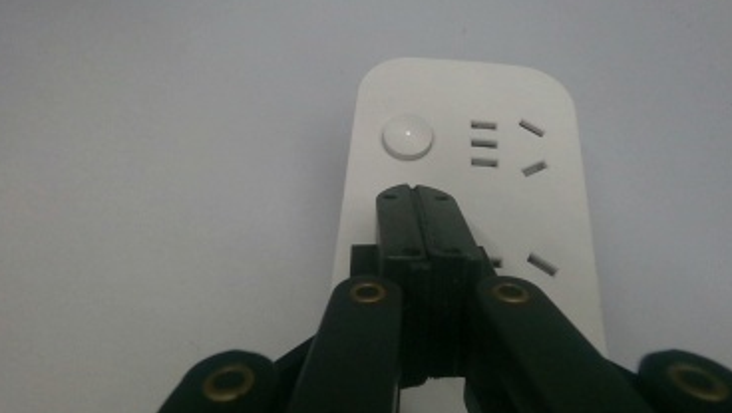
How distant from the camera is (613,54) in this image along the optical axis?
19.0cm

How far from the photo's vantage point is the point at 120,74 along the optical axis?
182mm

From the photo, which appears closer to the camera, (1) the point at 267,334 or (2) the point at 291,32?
(1) the point at 267,334

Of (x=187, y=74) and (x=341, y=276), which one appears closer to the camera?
(x=341, y=276)

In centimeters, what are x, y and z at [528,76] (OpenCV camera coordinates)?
(5.5, -4.4, 14.5)

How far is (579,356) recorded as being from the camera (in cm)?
5.7

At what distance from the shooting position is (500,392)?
0.209 ft

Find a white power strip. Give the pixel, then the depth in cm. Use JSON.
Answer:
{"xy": [476, 145], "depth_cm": 13.8}

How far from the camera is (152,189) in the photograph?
0.527 feet

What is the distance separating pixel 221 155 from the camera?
167 mm

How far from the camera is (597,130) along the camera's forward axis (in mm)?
174

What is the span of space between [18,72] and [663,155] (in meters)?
0.268

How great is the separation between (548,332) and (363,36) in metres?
0.164

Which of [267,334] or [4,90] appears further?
[4,90]

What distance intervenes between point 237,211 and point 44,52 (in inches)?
4.75

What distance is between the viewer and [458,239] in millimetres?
81

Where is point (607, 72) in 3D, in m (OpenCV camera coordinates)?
(0.105, -0.058, 0.186)
